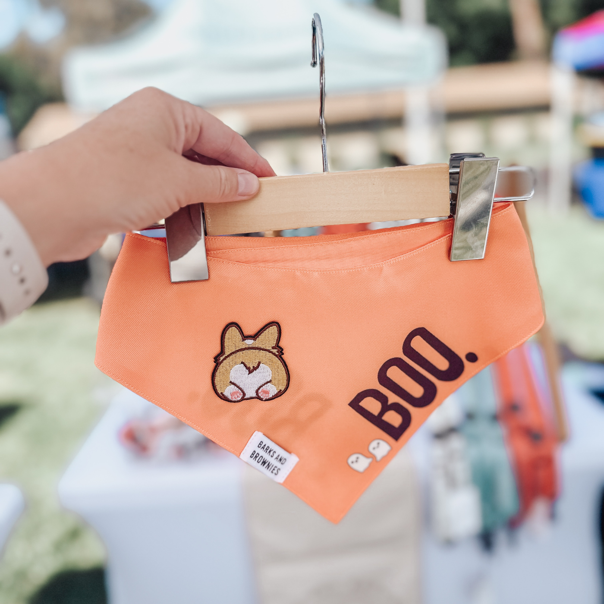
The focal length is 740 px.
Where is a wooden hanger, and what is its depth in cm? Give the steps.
Position in the image: (353, 200)
Opposite edges: (159, 227), (534, 179)
Size in the image = √((534 − 159)² + (227 − 179)²) = 378 px
Actual size ≈ 23.0 cm
Distance from the camera = focal length × actual size ÷ size in the image = 740 × 23.0 ÷ 378 = 45.0 cm
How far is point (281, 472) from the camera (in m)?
0.497
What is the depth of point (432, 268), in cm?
48.2
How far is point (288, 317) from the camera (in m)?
0.478
